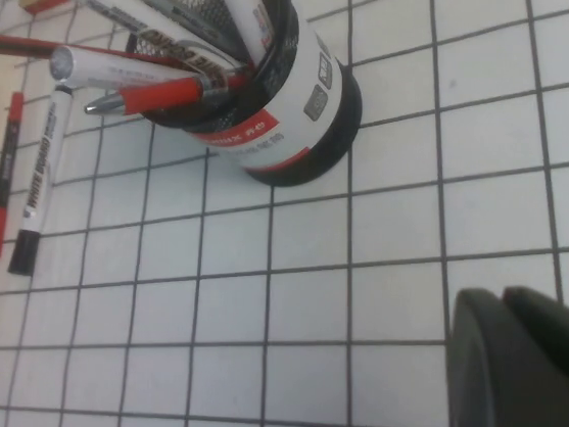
Question: Give me the range from the camera to the holder at <293, 106>. (Use N/A if it's out of view.)
Answer: approximately 29.1 cm

Question: which is nearer, the surface at <473, 362> or the red pen at <167, 95>
(Use N/A if it's out of view.)
Answer: the surface at <473, 362>

Question: the camera and the surface at <241, 99> more than 10 cm apart? Write 1 for yes and 0 for no.
Answer: 1

